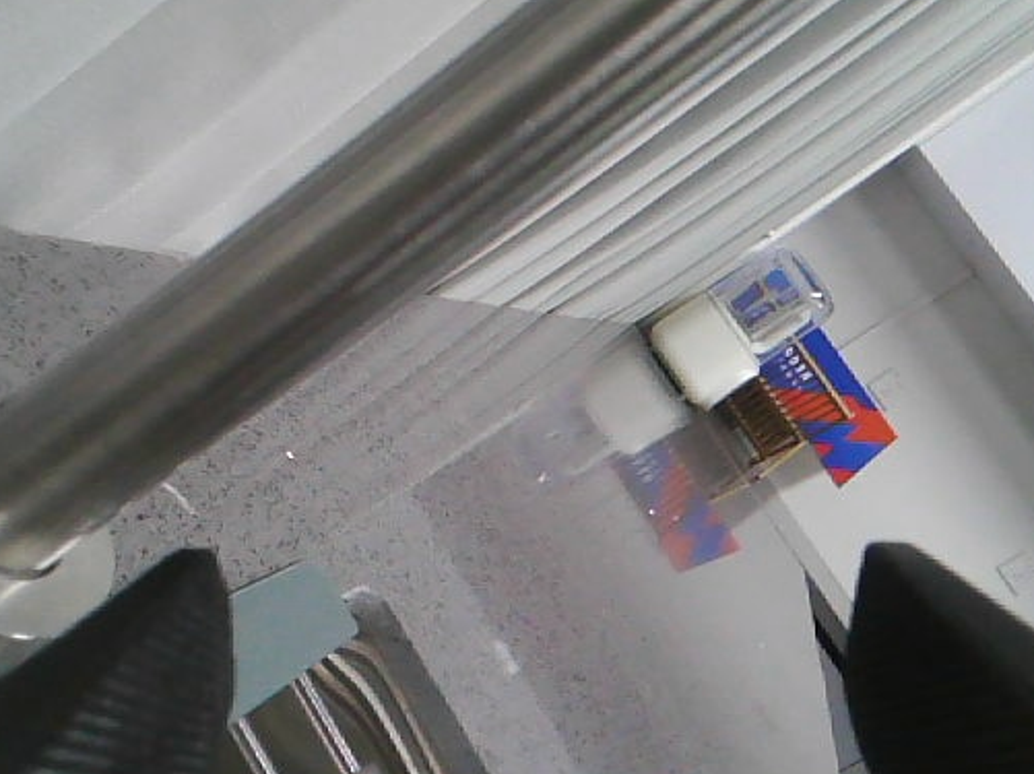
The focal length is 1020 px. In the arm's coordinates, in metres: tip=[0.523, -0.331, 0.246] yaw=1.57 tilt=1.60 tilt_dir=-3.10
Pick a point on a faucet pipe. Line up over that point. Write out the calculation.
Faucet pipe: pixel (426, 195)
Where the gripper would land: below the picture
Gap right in the picture ~ -0.046 m
Gap up in the picture ~ 0.026 m
Picture right, in the arm's axes = (cos(yaw), sin(yaw)) = (cos(1.57), sin(1.57)) = (0.001, 1.000)
Picture up, in the arm's axes = (-sin(yaw), cos(yaw)) = (-1.000, 0.001)
Move = gap right * picture right + gap up * picture up = -0.046 * (0.001, 1.000) + 0.026 * (-1.000, 0.001) = (-0.026, -0.046) m
New position = tip + move = (0.523, -0.331) + (-0.026, -0.046) = (0.497, -0.377) m
Distance to move = sqrt((-0.026)**2 + (-0.046)**2) = 0.053 m
Lined up before the move (within 0.02 m)? 0.053 >= 0.02, so no
